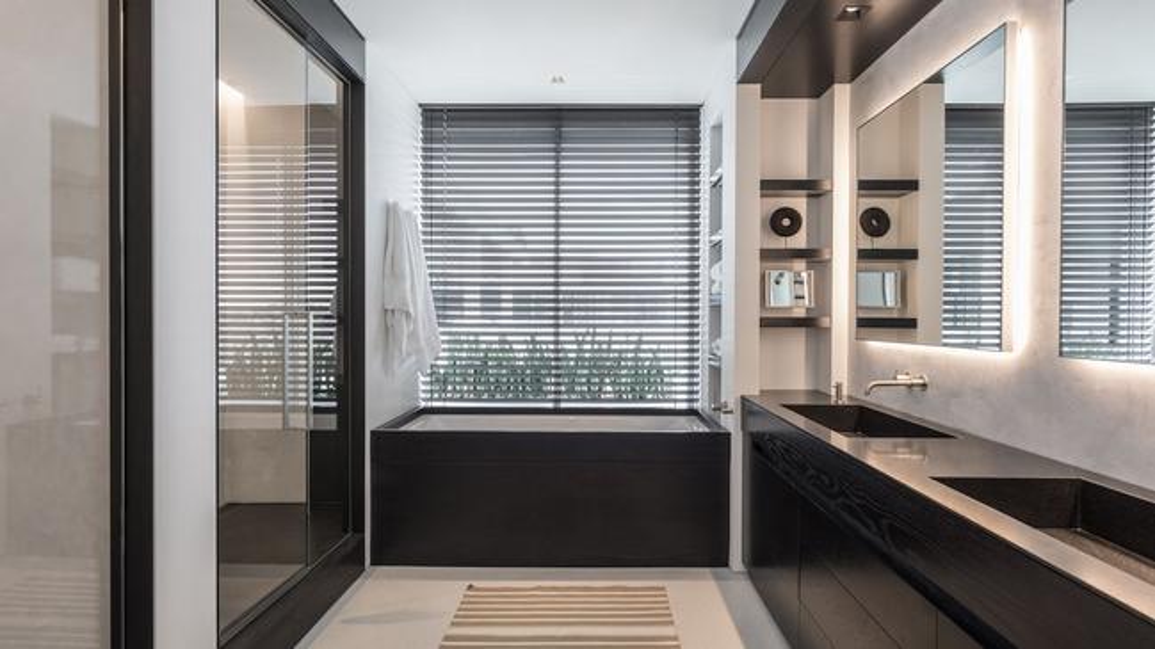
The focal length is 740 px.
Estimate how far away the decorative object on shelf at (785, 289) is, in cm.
352.5
